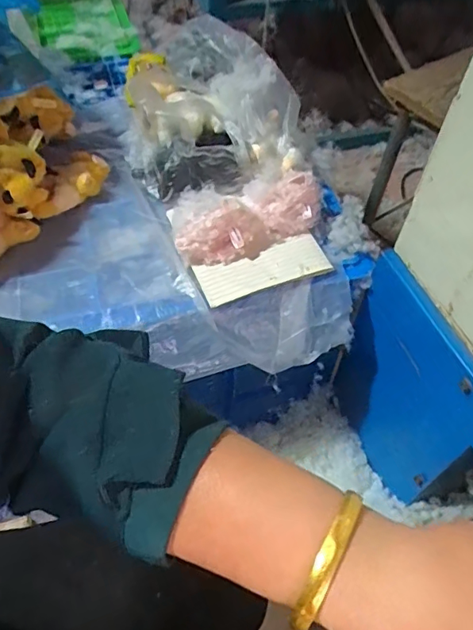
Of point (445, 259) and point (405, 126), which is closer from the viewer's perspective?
point (445, 259)

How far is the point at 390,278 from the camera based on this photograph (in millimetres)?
696

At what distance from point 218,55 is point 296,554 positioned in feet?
2.712

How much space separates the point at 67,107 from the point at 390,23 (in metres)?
1.036

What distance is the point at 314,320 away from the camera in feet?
2.195

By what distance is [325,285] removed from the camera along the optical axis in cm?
66.2

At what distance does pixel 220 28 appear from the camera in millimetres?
806

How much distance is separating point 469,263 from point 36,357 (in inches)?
17.58

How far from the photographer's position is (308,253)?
0.669 meters

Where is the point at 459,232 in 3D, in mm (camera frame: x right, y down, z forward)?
(236, -88, 532)

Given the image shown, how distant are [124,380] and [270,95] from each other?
60.5 centimetres

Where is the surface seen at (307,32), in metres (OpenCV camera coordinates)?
(0.193, -0.766, 1.360)

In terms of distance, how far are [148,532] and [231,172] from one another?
57.0 centimetres

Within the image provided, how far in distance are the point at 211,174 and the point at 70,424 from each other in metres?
0.540

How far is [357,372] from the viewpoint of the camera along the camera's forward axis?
0.837 m

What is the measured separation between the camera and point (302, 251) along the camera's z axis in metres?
0.672

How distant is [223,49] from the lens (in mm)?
834

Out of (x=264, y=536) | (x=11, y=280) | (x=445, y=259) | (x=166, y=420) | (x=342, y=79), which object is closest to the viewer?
(x=264, y=536)

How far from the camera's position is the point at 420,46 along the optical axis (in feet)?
4.711

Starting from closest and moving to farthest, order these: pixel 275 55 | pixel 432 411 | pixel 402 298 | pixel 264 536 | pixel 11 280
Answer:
pixel 264 536
pixel 11 280
pixel 402 298
pixel 432 411
pixel 275 55

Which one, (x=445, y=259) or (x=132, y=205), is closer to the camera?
(x=445, y=259)

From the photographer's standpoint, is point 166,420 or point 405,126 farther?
point 405,126

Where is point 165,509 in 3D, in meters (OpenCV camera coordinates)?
(-0.033, 0.090, 0.232)
